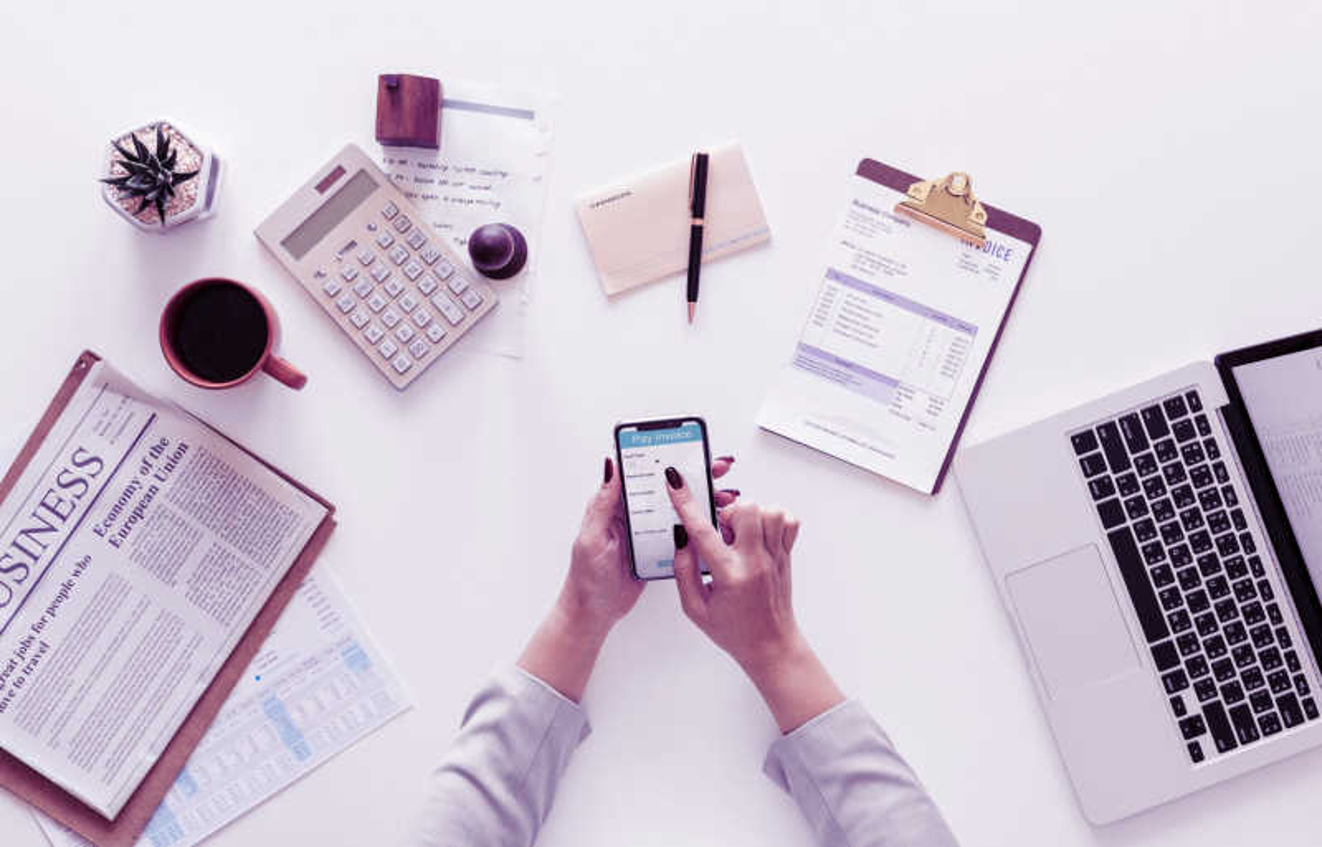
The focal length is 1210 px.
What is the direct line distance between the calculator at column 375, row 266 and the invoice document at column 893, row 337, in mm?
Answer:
From the calculator at column 375, row 266 to the invoice document at column 893, row 337 it is 440 mm.
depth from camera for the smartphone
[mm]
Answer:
Seen from the camera, the smartphone lies at a depth of 966 mm.
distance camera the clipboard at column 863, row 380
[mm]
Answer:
The image puts the clipboard at column 863, row 380 at a depth of 1032 mm.
